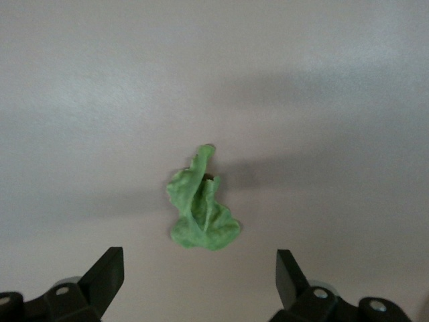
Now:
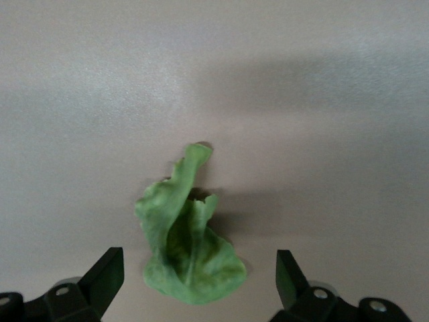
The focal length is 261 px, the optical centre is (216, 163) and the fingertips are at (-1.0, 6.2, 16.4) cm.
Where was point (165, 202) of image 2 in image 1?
[189, 181]
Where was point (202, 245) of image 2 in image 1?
[212, 209]
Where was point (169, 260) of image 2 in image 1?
[193, 216]
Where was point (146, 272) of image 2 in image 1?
[174, 231]
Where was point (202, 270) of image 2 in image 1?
[212, 225]
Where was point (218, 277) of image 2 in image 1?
[222, 230]
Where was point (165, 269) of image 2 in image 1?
[190, 222]
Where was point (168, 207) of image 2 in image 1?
[191, 184]
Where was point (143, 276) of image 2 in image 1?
[171, 235]
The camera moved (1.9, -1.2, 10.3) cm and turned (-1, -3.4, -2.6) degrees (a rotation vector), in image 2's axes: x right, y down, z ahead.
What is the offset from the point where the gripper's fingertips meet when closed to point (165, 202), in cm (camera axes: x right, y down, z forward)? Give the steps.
Match in image 1: (189, 181)
Lens distortion: small
Corrected for the turn = (189, 181) rotated by (1, 3.4, 2.6) degrees = (204, 175)
Parallax in x = 204 - 165 = 39 px
Pixels from centre = 204 - 216 = -12 px
Depth = (focal length * move right - pixels from centre * move ahead) / parallax = (261 * 1.9 - (-12) * 10.3) / 39 = (495.9 - (-123.6)) / 39 = 619.5 / 39 = 15.9 cm
Right of the camera = (x - centre x) * depth / focal length = (165 - 216) * 15.9 / 261 = -3.1 cm
Down from the camera = (y - centre y) * depth / focal length = (202 - 163) * 15.9 / 261 = 2.4 cm
Offset = (right, down, depth) - fingertips = (-3.1, 2.4, 15.9) - (-1.0, 6.2, 16.4) = (-2.1, -3.8, -0.5) cm
Would the fingertips close on that exact spot? no
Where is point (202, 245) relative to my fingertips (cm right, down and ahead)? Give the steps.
Match in image 1: (212, 209)
Lens distortion: small
Corrected for the turn = (212, 209) rotated by (1, 3.4, 2.6) degrees = (226, 204)
Parallax in y = 204 - 245 = -41 px
Pixels from centre = 204 - 163 = 41 px
Depth = (focal length * move down - pixels from centre * move ahead) / parallax = (261 * (-1.2) - 41 * 10.3) / (-41) = (-313.2 - 422.3) / (-41) = -735.5 / (-41) = 17.9 cm
Right of the camera = (x - centre x) * depth / focal length = (202 - 216) * 17.9 / 261 = -1.0 cm
Down from the camera = (y - centre y) * depth / focal length = (245 - 163) * 17.9 / 261 = 5.6 cm
Offset = (right, down, depth) - fingertips = (-1.0, 5.6, 17.9) - (-1.0, 6.2, 16.4) = (0.0, -0.6, 1.5) cm
Would the fingertips close on that exact spot? no
